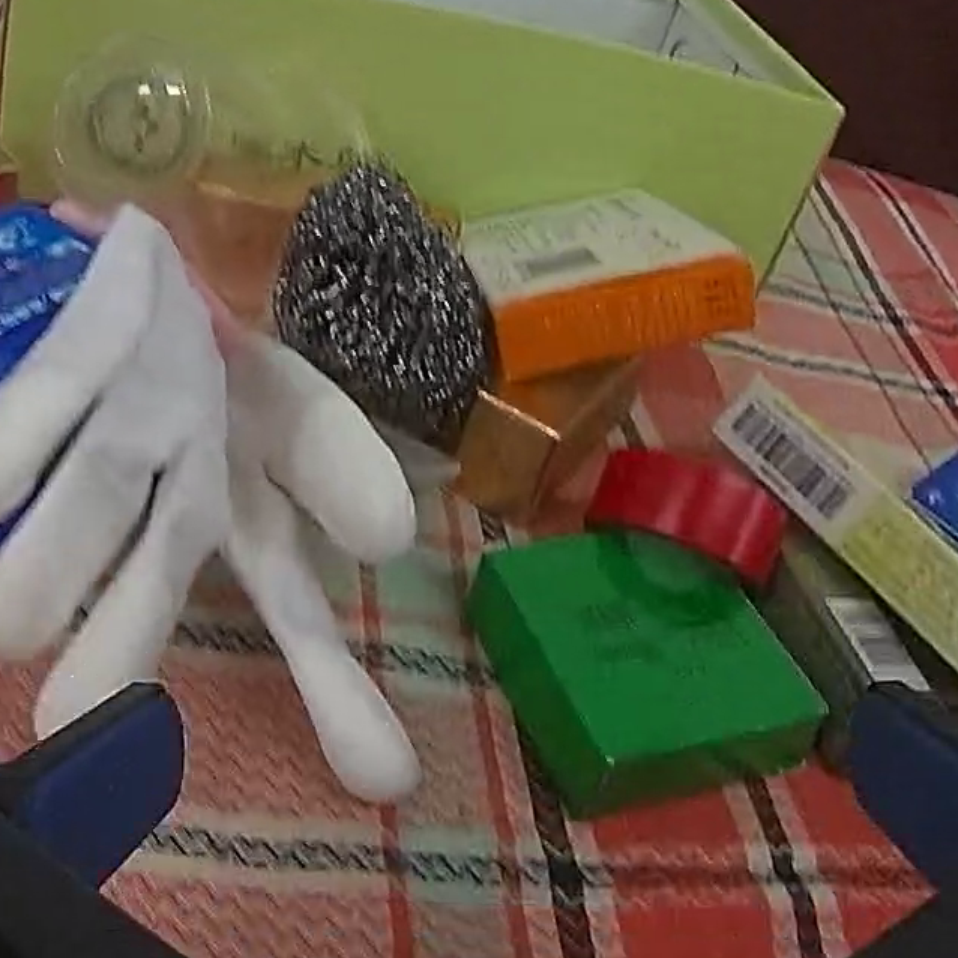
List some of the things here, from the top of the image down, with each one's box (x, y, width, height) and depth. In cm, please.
1. clear plastic bottle: [51, 36, 320, 287], 32.4 cm
2. orange and white box: [459, 191, 296, 190], 26.4 cm
3. brown cardboard box: [452, 359, 189, 162], 26.4 cm
4. red tape roll: [586, 449, 201, 135], 24.3 cm
5. green box: [467, 533, 356, 284], 22.0 cm

